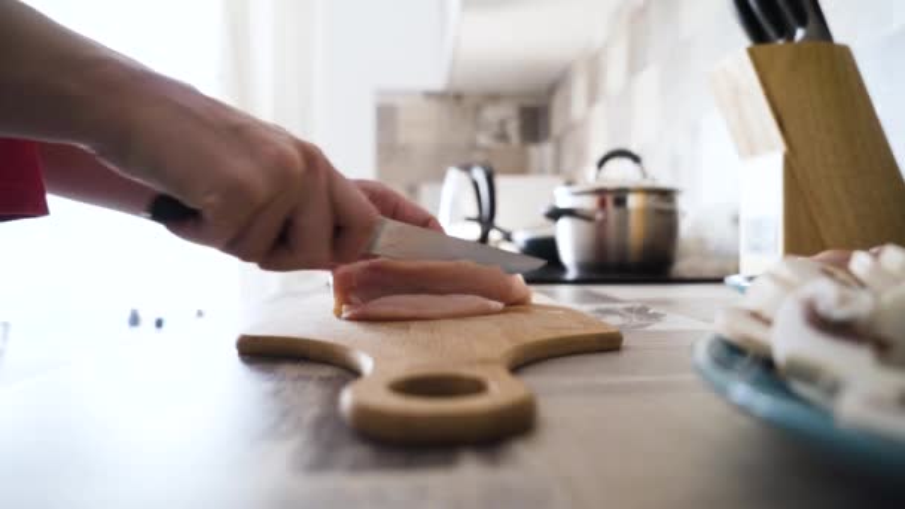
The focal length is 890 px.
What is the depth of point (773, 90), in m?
0.712
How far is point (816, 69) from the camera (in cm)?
70.3
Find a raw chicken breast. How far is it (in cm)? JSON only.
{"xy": [421, 286], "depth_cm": 62.9}
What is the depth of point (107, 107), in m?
0.457
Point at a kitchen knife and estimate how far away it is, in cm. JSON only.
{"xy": [392, 240], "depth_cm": 60.7}
